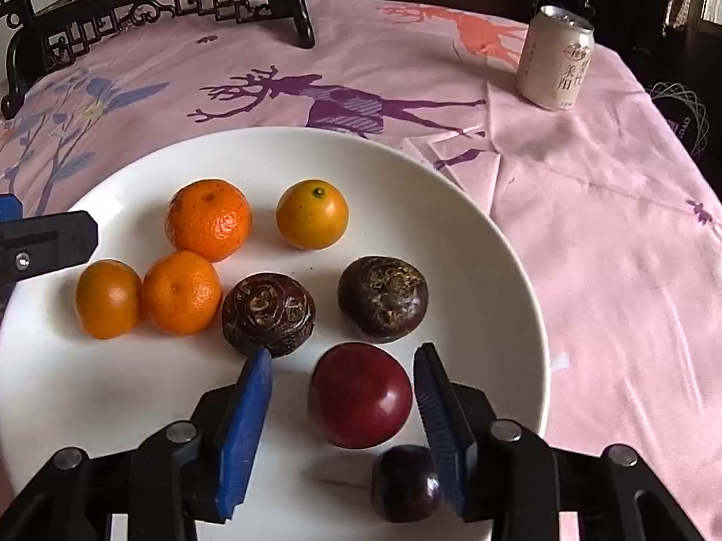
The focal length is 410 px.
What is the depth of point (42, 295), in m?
0.168
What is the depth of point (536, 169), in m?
0.253
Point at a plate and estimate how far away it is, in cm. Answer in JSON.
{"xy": [87, 415], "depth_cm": 15.0}
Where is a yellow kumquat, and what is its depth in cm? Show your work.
Pixel: (312, 214)
Opposite edges: (279, 231), (345, 198)
Size in pixels = sqrt((345 - 279)^2 + (231 - 198)^2) = 74 px
Real size: about 3.6 cm
Distance = focal length * real size / size in pixels = 410 * 3.6 / 74 = 19.9 cm
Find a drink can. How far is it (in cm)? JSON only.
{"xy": [555, 58], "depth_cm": 28.7}
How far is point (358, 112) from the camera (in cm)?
29.9
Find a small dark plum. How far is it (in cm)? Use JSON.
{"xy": [408, 483], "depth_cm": 12.1}
